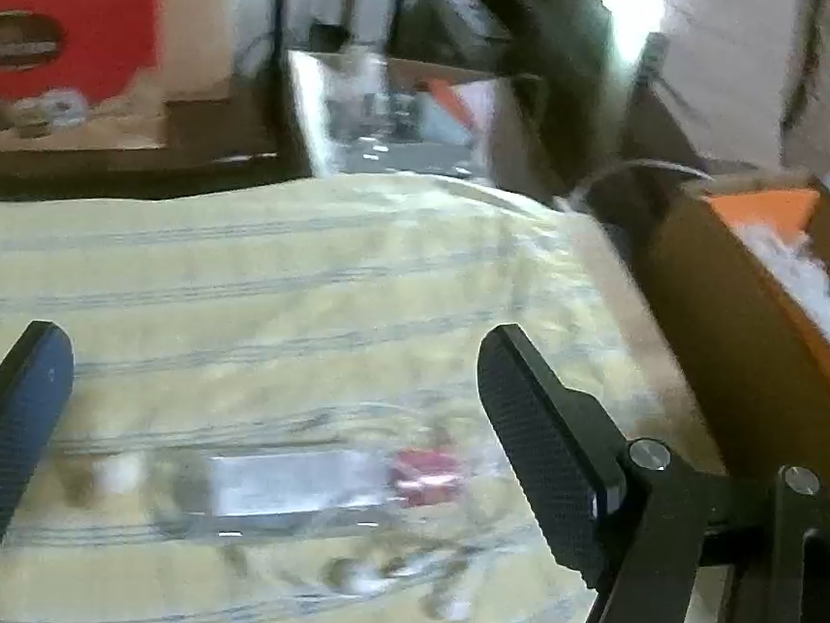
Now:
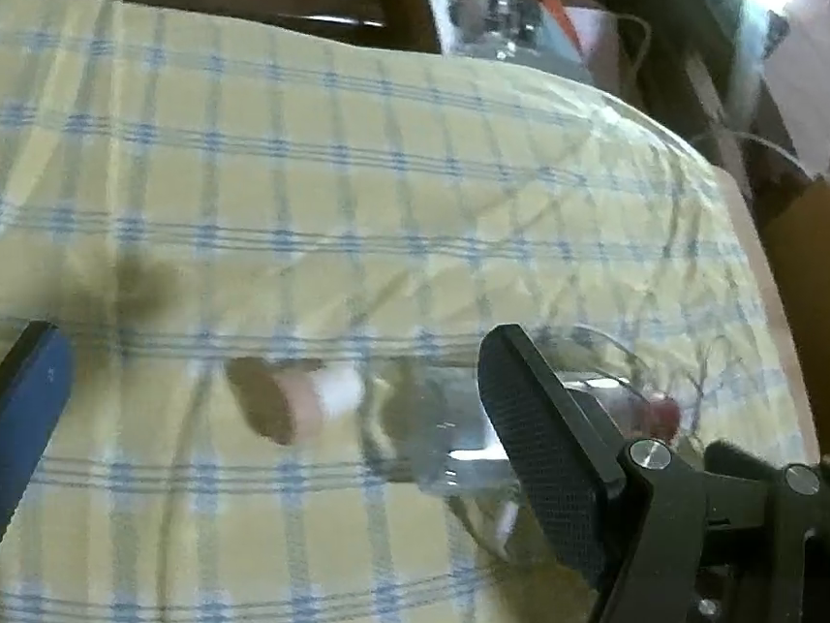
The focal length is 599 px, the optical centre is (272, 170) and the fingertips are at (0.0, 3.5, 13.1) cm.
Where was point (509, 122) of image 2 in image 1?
[306, 236]
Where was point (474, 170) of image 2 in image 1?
[265, 286]
